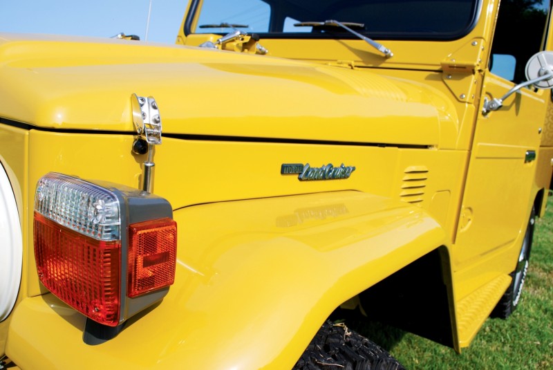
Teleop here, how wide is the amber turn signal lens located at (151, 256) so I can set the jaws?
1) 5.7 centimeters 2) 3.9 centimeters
1) 5.7 centimeters

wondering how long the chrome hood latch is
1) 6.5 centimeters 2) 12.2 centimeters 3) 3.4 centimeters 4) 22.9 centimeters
2) 12.2 centimeters

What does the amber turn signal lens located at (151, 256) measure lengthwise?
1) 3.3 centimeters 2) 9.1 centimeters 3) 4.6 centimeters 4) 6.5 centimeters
2) 9.1 centimeters

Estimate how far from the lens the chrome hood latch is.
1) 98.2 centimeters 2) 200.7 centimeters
1) 98.2 centimeters

